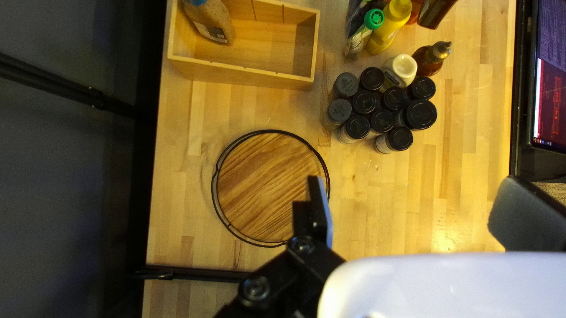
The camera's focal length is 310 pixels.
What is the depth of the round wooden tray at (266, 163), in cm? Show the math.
True size ~ 24.4 cm
Edge pixels: (226, 226), (306, 141)
Size in the image = sqrt((306 - 226)**2 + (226 - 141)**2) = 117 px
Depth = focal length * true size / size in the image = 310 * 24.4 / 117 = 64.6 cm
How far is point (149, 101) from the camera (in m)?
0.91
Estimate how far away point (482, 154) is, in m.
0.67
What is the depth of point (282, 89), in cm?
67.6
